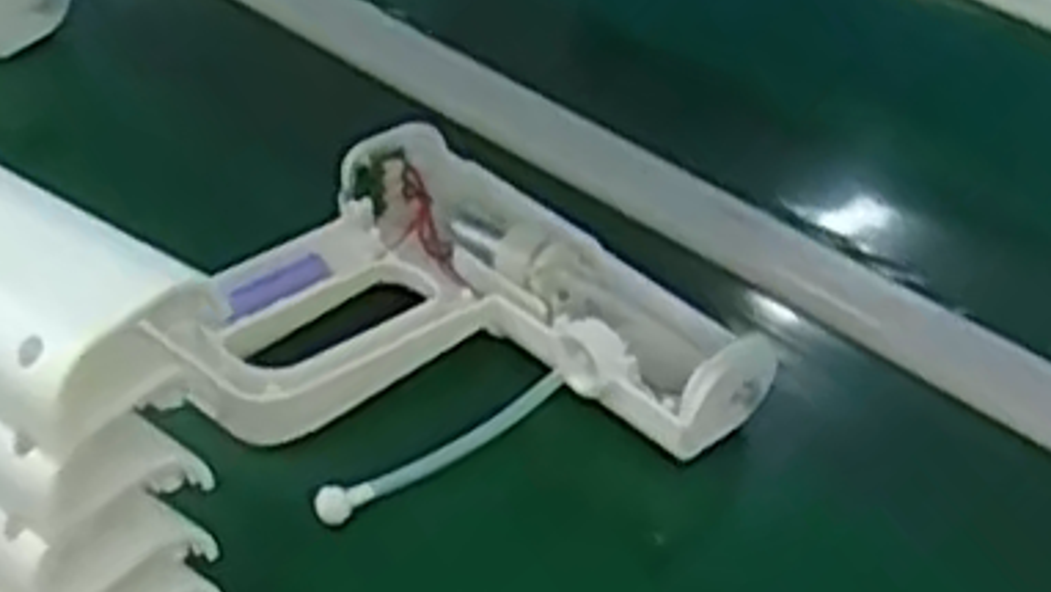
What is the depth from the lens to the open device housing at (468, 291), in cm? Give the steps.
Opposite edges: (339, 162), (745, 423)
Actual span parallel to the image plane ≈ 20.1 cm
Span in the image = √((745 − 339)² + (423 − 162)²) = 483 px
Focal length ≈ 1560 px
Distance from the camera = focal length × actual span / span in the image = 1560 × 20.1 / 483 = 64.9 cm
